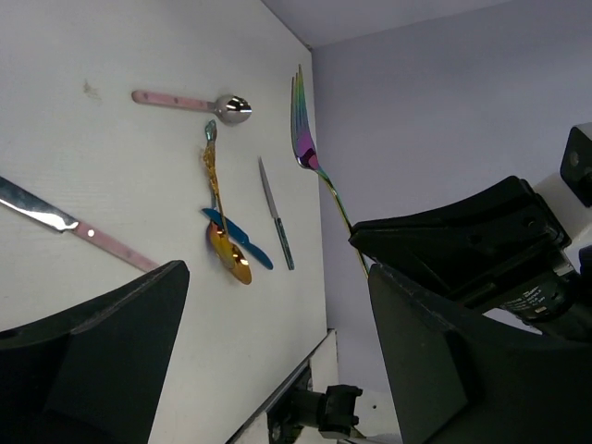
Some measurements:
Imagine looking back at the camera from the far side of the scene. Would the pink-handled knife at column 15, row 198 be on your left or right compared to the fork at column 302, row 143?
right
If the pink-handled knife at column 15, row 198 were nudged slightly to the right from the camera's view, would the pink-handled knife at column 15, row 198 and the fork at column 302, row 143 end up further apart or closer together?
closer together
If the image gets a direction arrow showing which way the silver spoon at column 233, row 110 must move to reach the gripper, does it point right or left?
right
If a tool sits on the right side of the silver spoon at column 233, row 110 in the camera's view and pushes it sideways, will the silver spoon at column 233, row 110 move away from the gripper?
yes
